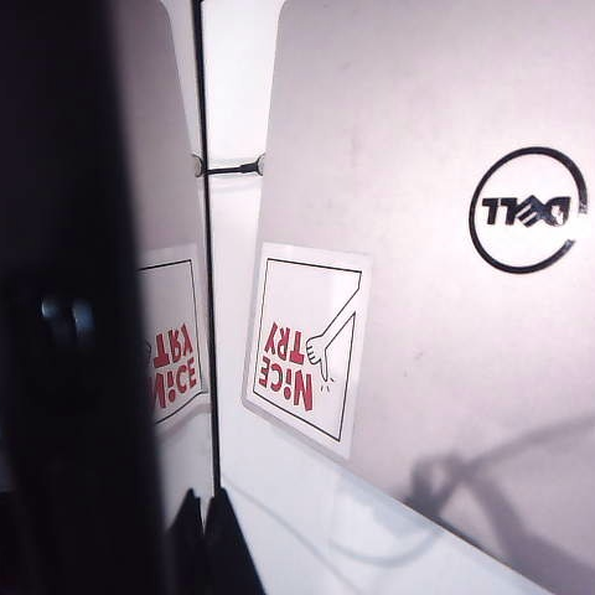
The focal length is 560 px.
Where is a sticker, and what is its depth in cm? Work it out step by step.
Pixel: (312, 291)
Edge pixels: (295, 429), (318, 250)
Size in pixels = √((318 - 295)² + (429 - 250)²) = 180 px
True size ≈ 9.0 cm
Distance = focal length · true size / size in pixels = 560 · 9.0 / 180 = 28.0 cm
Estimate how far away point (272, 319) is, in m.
0.30
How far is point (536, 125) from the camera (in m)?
0.18
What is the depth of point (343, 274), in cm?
25.4
